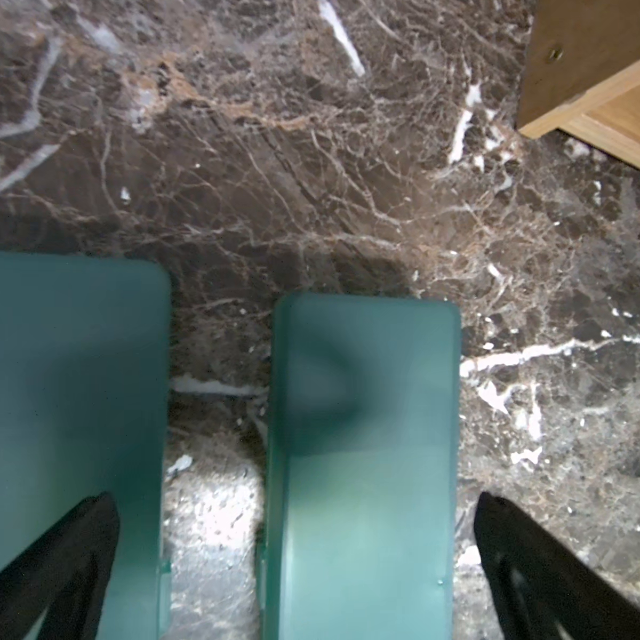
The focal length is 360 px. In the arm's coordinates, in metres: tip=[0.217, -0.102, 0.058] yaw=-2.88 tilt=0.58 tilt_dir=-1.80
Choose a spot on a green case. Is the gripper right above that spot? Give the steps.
Green case: pixel (25, 372)
Where the gripper would land: (283, 480)
Error right in the image: about -0.071 m
Error up in the image: about 0.036 m
Image right, in the arm's axes = (cos(yaw), sin(yaw)) = (cos(-2.88), sin(-2.88)) = (-0.966, -0.259)
Image up, in the arm's axes = (-sin(yaw), cos(yaw)) = (0.259, -0.966)
Move = error right * image right + error up * image up = -0.071 * (-0.966, -0.259) + 0.036 * (0.259, -0.966) = (0.078, -0.016) m
Goal = tip + move = (0.217, -0.102) + (0.078, -0.016) = (0.295, -0.118) m
Length of the move = sqrt(0.078^2 + (-0.016)^2) = 0.080 m
Lined up (within 0.02 m)? 0.080 >= 0.02, so no
